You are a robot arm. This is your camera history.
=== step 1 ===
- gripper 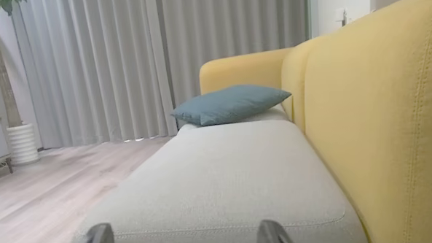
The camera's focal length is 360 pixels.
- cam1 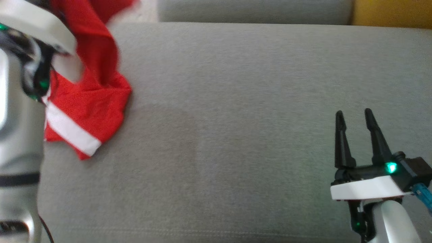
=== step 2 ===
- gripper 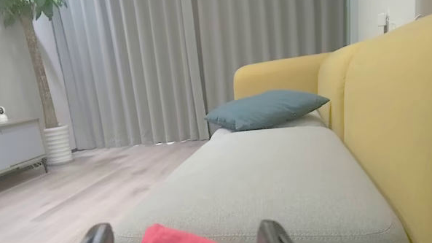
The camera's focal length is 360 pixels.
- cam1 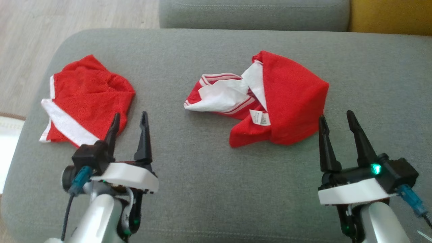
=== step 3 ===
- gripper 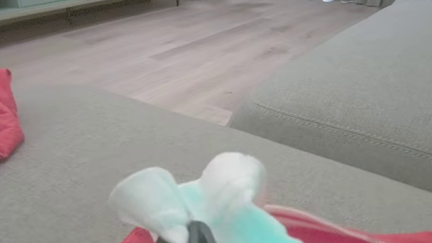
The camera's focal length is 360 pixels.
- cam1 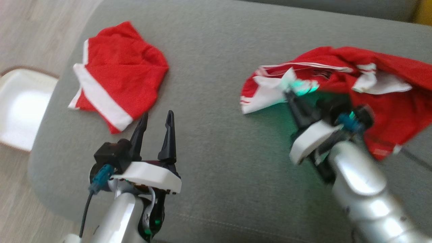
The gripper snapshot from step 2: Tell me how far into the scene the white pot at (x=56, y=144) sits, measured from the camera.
11.2 ft

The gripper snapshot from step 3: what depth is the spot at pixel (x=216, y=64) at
6.1 ft

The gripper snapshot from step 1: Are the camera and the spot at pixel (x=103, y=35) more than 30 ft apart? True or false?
False

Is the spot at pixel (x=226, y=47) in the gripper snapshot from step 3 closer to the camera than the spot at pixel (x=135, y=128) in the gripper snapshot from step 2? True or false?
True

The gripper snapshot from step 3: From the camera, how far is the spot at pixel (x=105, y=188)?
0.9 ft

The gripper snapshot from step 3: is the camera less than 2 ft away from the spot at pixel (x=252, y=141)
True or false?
True

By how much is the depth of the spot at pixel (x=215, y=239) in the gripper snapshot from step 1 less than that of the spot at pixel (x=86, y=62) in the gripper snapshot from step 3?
4.0 ft

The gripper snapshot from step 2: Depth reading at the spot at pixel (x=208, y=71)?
12.9 ft

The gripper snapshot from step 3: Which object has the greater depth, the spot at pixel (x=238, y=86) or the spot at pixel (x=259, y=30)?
The spot at pixel (x=259, y=30)

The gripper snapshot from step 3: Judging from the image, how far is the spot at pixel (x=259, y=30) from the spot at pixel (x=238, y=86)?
3.3 ft

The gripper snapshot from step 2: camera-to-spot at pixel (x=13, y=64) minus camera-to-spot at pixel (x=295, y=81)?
2.0 ft

